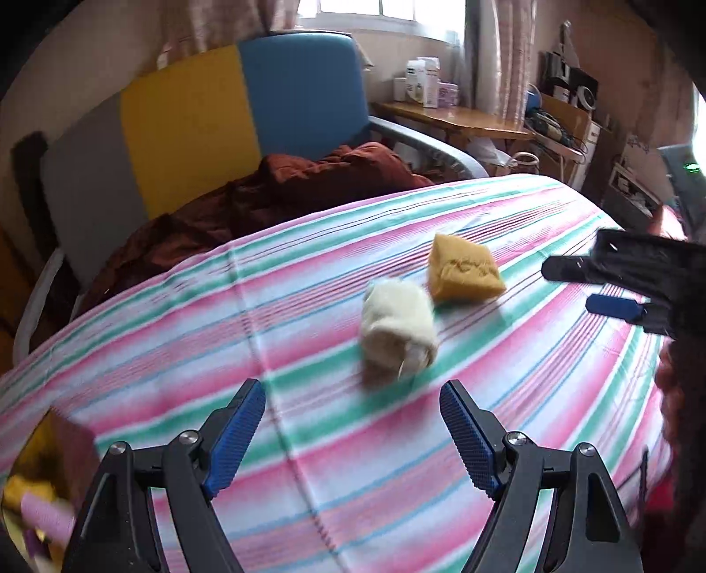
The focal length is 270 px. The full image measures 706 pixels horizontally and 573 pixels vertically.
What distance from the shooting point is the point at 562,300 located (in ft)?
0.801

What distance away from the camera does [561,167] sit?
1248 millimetres

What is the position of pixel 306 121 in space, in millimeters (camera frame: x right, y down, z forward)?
(-133, -562, 664)

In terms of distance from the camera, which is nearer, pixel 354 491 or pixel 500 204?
pixel 354 491

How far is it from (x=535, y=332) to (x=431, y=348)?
0.432 feet

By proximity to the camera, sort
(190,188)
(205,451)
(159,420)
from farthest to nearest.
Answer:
(190,188), (159,420), (205,451)

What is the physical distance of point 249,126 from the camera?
60.4 centimetres

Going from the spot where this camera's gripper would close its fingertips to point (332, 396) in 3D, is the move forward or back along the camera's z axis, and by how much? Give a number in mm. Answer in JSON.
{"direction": "forward", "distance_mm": 61}

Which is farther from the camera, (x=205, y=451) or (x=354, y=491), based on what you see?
(x=354, y=491)

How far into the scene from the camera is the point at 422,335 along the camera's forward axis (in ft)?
0.585

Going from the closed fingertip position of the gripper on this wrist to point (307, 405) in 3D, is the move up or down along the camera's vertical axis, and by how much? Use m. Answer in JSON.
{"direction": "down", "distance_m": 0.036}

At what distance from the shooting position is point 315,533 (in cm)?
12.5

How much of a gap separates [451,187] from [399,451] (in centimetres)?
40.4

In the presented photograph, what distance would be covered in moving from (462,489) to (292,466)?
0.380ft

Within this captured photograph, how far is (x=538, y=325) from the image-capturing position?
8.87 inches

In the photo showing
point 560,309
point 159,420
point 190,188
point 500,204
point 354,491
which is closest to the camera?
point 354,491

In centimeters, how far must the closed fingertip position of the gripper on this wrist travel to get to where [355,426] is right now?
6.5

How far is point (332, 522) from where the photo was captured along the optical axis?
13.1cm

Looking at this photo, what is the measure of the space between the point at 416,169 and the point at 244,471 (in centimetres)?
148.6

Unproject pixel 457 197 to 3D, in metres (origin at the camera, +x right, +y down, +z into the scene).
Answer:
(0.166, -0.173, 0.376)

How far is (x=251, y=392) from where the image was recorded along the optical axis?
4.11 inches

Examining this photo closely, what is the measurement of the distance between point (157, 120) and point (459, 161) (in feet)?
2.674

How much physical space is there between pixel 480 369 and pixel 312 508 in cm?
16.6

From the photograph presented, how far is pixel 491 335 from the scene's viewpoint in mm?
221

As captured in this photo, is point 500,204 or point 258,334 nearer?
point 258,334

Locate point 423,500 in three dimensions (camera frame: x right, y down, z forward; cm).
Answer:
(4.7, 12.5, 13.8)

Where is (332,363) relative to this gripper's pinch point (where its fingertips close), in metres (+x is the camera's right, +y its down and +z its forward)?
(-0.014, 0.008, 0.078)
